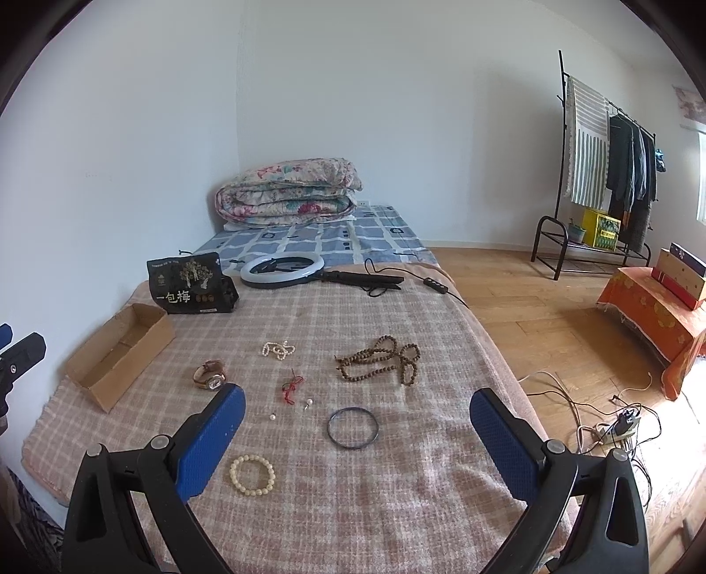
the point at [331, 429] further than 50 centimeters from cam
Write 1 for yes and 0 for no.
0
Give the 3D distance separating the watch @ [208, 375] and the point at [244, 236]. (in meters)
About 0.768 meters
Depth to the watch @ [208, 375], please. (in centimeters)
About 38.0 centimeters
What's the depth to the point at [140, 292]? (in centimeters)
About 58.4 centimeters
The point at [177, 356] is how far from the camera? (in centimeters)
About 40.9 centimeters
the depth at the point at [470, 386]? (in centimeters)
About 37.9 centimeters
